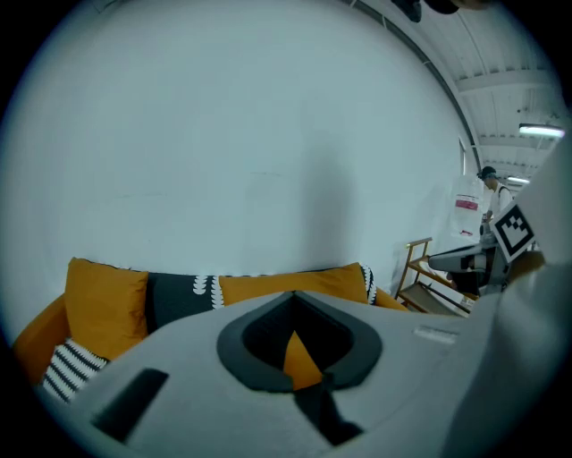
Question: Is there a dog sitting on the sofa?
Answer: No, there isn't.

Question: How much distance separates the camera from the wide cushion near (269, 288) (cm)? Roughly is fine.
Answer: 38

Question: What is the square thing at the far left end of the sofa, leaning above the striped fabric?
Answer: It is a mustard-yellow cushion.

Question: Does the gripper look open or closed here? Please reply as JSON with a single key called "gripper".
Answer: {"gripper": "closed"}

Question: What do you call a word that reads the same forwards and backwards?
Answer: A word that reads the same in both directions is called a palindrome.

